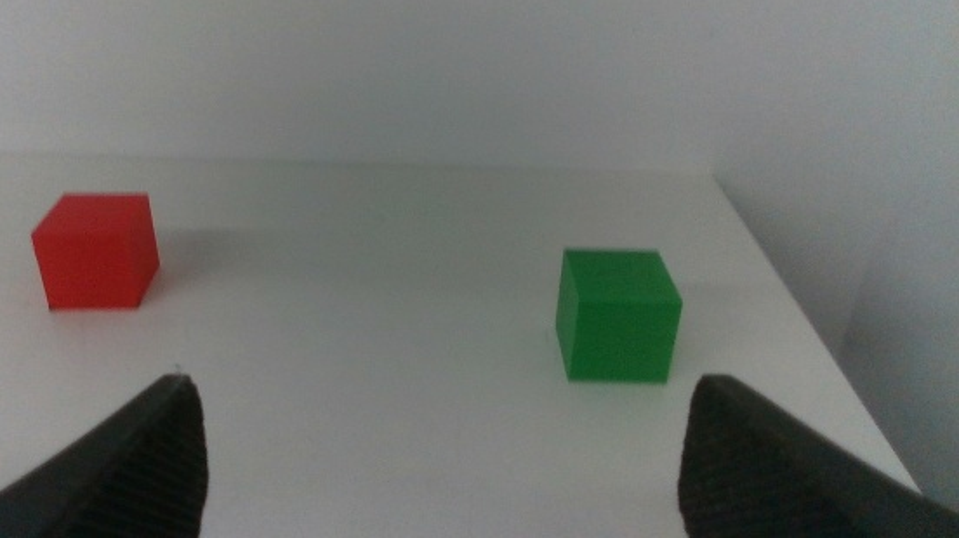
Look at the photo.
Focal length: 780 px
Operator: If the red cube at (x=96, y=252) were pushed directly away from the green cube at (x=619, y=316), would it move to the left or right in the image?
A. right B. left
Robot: B
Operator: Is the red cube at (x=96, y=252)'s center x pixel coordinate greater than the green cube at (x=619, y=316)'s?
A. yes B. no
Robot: B
